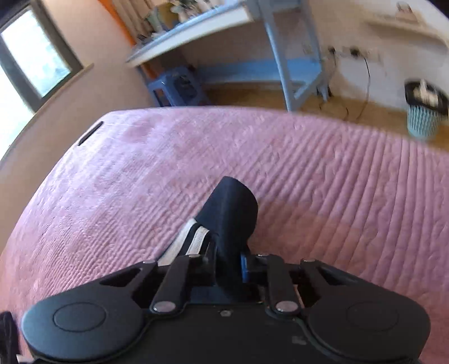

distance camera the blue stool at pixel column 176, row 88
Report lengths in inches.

approx. 56.9 in

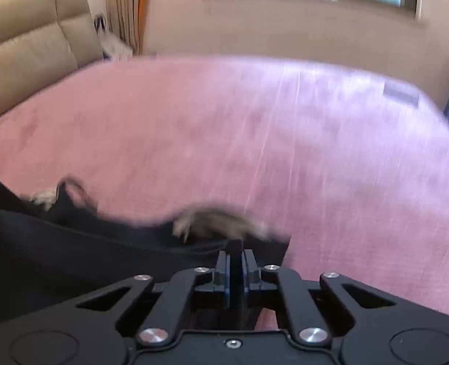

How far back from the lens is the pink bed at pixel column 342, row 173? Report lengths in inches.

approx. 18.9 in

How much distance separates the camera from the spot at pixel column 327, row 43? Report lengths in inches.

approx. 61.7 in

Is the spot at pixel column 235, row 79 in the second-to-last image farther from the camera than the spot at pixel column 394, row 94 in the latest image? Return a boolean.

true

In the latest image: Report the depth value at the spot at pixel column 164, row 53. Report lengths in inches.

approx. 75.5 in

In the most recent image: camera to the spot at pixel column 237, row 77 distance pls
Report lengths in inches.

approx. 38.1 in

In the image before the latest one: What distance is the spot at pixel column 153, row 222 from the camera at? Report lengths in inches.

approx. 9.2 in

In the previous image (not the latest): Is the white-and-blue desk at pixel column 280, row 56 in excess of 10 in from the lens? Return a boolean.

true

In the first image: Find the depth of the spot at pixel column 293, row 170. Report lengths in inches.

approx. 7.8 in

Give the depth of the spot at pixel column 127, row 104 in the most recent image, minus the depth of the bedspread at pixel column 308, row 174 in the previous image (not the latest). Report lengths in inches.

24.0 in

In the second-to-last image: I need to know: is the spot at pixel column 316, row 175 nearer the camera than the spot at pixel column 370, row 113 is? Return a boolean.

true

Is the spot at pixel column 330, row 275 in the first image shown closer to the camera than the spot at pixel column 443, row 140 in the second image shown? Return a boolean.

true

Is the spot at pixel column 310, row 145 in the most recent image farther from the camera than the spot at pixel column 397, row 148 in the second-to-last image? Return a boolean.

true

